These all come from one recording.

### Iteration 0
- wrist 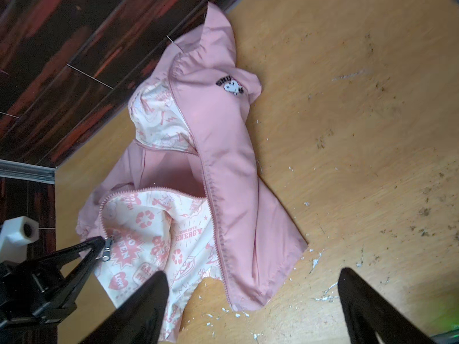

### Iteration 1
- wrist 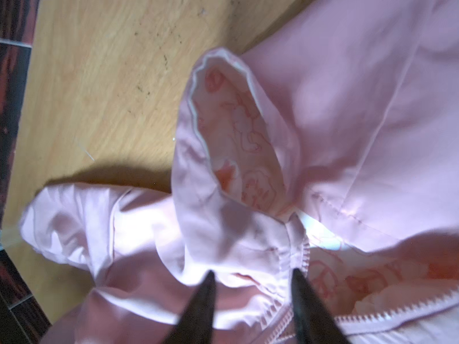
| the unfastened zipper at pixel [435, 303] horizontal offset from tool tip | 92 mm right |
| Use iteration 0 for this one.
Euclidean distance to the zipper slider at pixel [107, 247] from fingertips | 291 mm |
